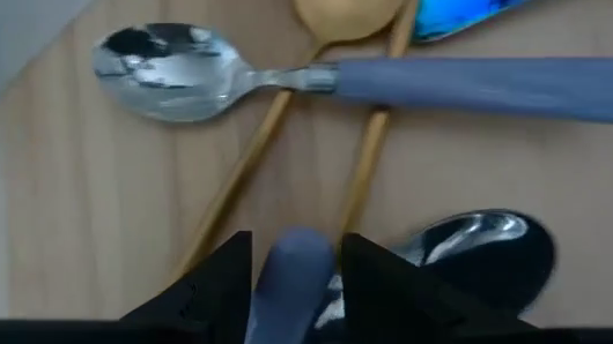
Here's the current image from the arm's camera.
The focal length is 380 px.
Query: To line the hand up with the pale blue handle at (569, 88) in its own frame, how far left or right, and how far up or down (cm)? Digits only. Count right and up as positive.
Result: [7.3, 4.6]
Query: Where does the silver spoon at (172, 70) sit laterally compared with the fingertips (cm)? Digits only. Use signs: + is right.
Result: -4.2
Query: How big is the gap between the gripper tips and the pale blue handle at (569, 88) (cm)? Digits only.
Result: 8.7
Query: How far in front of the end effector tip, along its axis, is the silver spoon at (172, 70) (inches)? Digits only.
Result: 1.2
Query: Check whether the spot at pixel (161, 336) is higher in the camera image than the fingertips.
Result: no
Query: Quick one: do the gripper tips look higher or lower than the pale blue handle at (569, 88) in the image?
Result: lower
